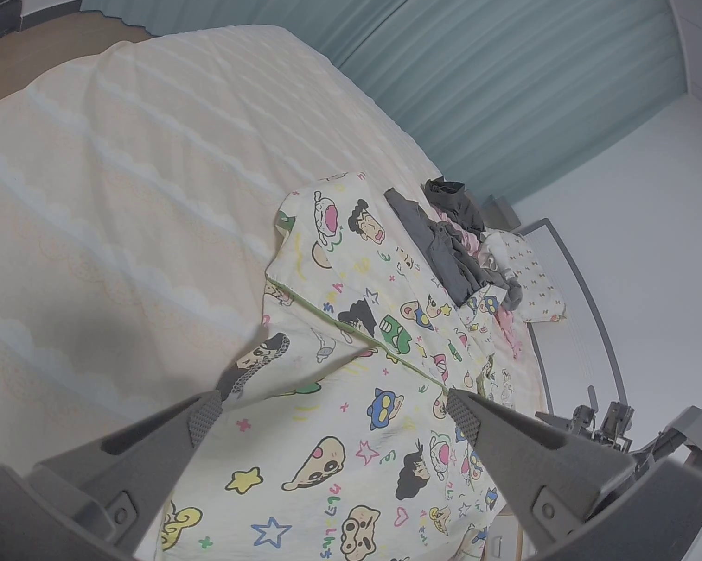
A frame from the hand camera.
<question>Please report the distance between the lens and the point at (286,158). Answer in inches.</question>
<answer>Approximately 11.4 inches</answer>
<question>Roughly how far is the point at (286,158) from the point at (444,65) in the actual scene? Answer in inches.</question>
<answer>Approximately 53.5 inches</answer>
<question>How much is the distance from the point at (466,145) to the point at (193,381)? Answer in inches.</question>
<answer>Approximately 71.5 inches</answer>
<question>Compute the depth of the point at (228,287) in camera coordinates. Answer in inches.</question>
<answer>Approximately 6.5 inches</answer>
<question>Who's farther from the camera here, the point at (513,178) or the point at (257,116)?</question>
<answer>The point at (513,178)</answer>
<question>How far is the point at (257,116) to the point at (228,287)? Answer in inches.</question>
<answer>Approximately 10.7 inches</answer>
<question>Camera-to-point at (444,65) range? Answer in inches.</question>
<answer>Approximately 38.6 inches</answer>
